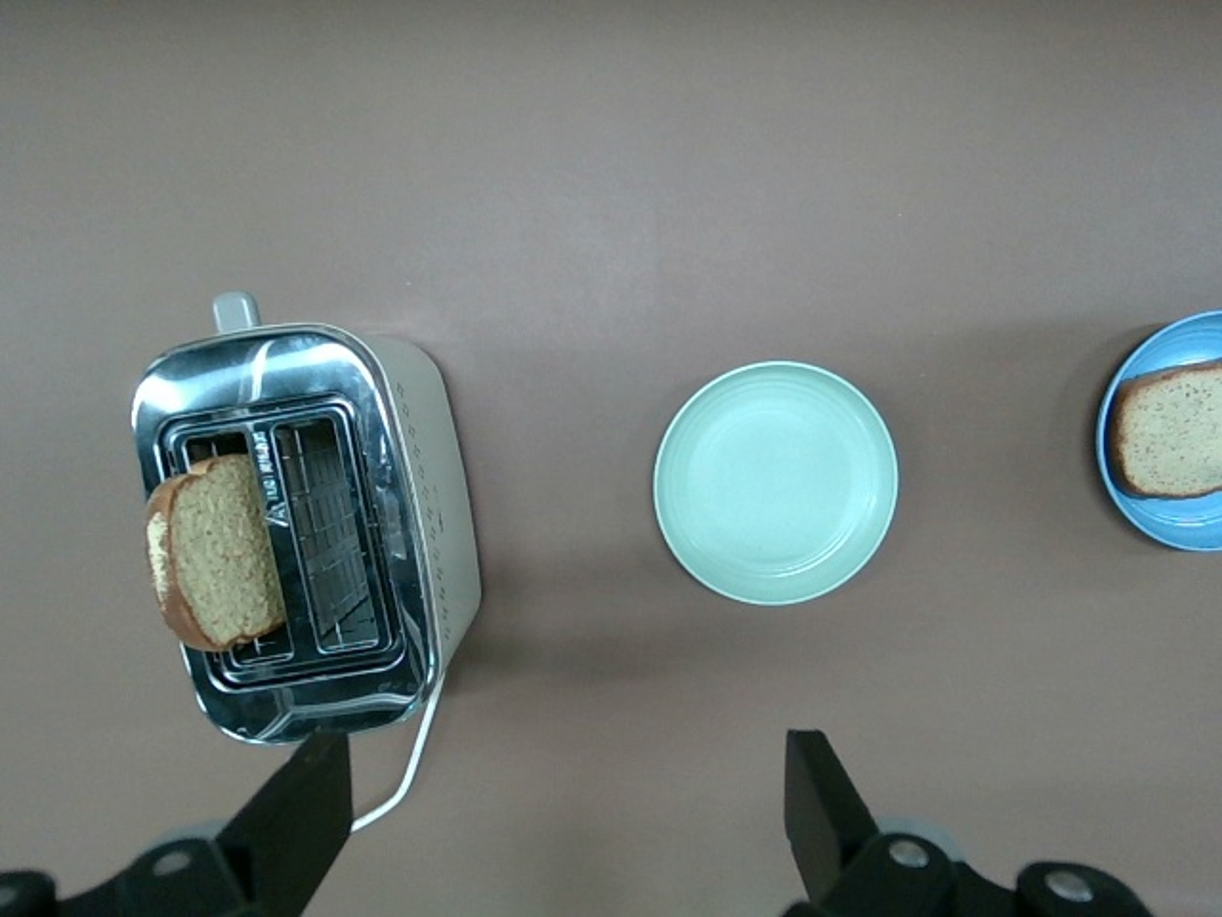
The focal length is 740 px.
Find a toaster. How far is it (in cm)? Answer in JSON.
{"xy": [340, 421], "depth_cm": 42.4}
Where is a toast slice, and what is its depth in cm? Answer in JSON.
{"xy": [205, 530], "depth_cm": 40.7}
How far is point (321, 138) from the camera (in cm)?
57.8
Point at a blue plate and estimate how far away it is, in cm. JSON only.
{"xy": [1180, 524], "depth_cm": 61.8}
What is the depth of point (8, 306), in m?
0.589
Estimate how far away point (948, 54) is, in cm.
57.9
